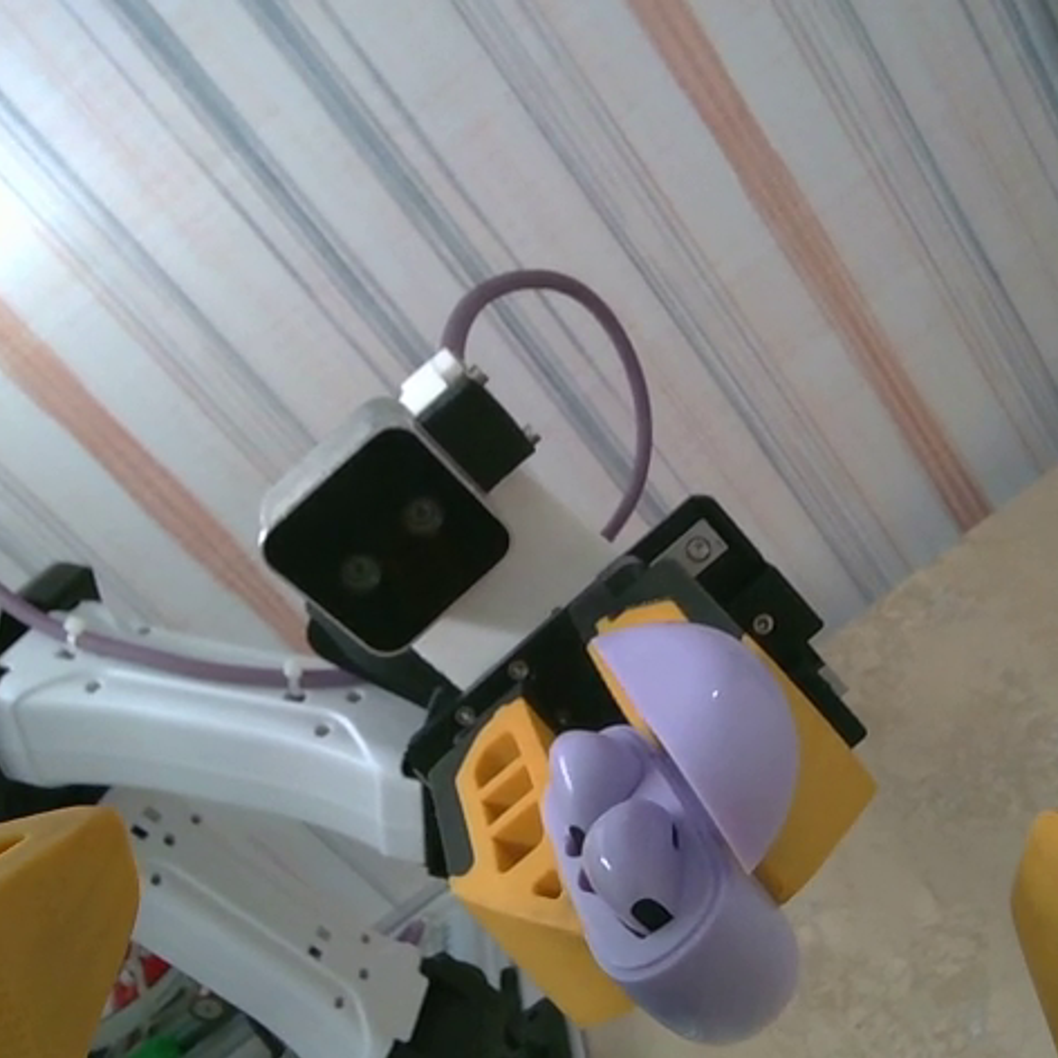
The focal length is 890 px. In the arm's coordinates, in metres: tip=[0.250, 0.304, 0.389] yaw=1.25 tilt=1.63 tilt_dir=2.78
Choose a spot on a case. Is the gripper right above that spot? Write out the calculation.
Case: pixel (707, 953)
Spot straight below the gripper: (679, 968)
Gap right in the picture ~ 0.003 m
Gap up in the picture ~ 0.002 m
Picture right, in the arm's axes = (cos(yaw), sin(yaw)) = (cos(1.25), sin(1.25)) = (0.315, 0.949)
Picture up, in the arm's axes = (-sin(yaw), cos(yaw)) = (-0.949, 0.315)
Move = gap right * picture right + gap up * picture up = 0.003 * (0.315, 0.949) + 0.002 * (-0.949, 0.315) = (-0.001, 0.003) m
Goal = tip + move = (0.250, 0.304) + (-0.001, 0.003) = (0.249, 0.307) m
Length of the move = sqrt((-0.001)**2 + 0.003**2) = 0.003 m
Lined up (within 0.02 m)? 0.003 < 0.02, so yes
